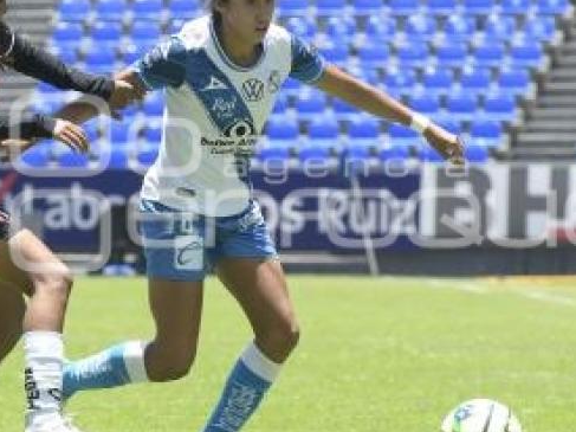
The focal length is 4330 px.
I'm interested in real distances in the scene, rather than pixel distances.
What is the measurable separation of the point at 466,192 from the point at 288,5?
36.2ft

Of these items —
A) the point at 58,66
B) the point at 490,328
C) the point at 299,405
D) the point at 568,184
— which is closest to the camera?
the point at 58,66

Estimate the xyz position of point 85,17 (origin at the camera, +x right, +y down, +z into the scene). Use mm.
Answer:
(-3346, -3287, 71639)

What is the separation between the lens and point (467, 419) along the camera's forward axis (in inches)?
704

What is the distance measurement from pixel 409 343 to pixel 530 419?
1313cm

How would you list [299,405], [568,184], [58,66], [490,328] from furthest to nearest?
[568,184] > [490,328] > [299,405] > [58,66]

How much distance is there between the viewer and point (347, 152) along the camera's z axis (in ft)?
214

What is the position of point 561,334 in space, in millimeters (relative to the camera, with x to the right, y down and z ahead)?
(2506, 1085, 39781)

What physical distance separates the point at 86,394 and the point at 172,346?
9192mm

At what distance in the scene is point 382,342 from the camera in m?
37.5

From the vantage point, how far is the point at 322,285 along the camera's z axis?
56608 mm

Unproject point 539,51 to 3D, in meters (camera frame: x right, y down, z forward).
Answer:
(3.95, -2.58, 67.95)

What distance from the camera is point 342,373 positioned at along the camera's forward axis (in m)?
31.1

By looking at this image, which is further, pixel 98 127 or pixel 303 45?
pixel 98 127

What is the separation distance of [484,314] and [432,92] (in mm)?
21495

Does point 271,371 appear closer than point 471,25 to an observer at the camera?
Yes

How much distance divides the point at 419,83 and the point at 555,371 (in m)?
36.6

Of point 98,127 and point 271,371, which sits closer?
point 271,371

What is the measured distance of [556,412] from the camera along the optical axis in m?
24.9

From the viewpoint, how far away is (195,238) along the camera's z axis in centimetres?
1853

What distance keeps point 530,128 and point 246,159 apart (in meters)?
46.9

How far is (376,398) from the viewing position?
27078mm

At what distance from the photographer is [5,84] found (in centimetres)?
6964
